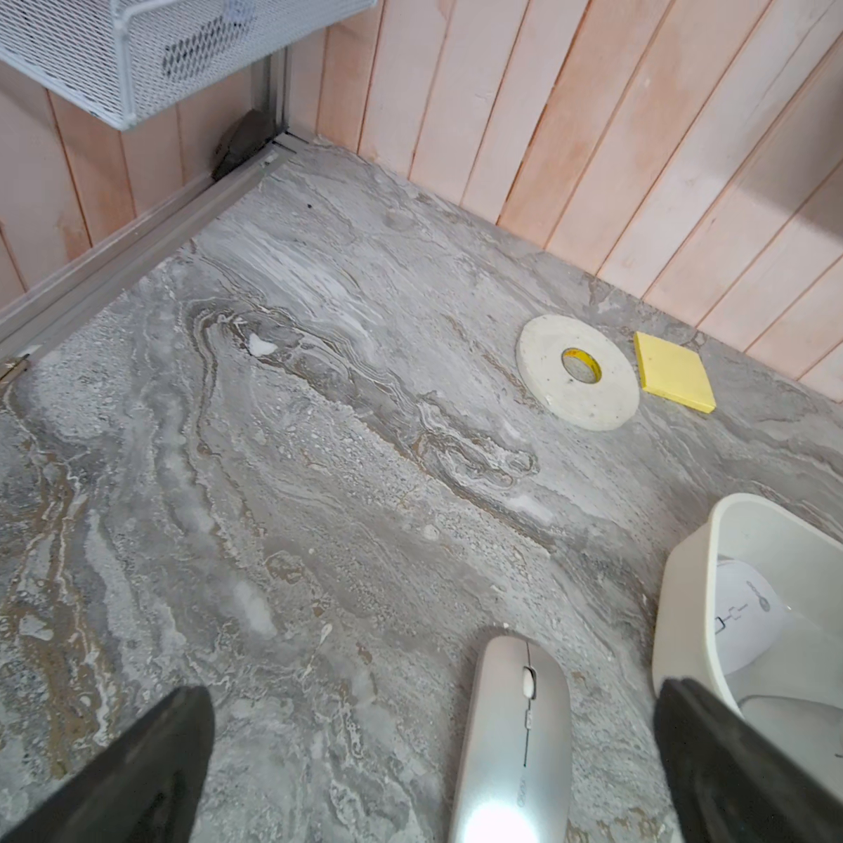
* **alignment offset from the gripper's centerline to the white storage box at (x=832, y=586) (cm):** right by 28.2 and down by 15.4
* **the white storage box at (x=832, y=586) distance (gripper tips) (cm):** 37.3
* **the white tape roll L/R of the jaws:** right
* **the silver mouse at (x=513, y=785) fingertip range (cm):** 16.6
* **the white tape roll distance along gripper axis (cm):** 31.7
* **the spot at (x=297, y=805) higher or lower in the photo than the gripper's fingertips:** lower
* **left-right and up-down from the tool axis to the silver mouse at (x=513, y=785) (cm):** right by 3.7 and down by 14.9
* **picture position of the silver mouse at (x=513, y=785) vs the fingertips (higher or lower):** lower
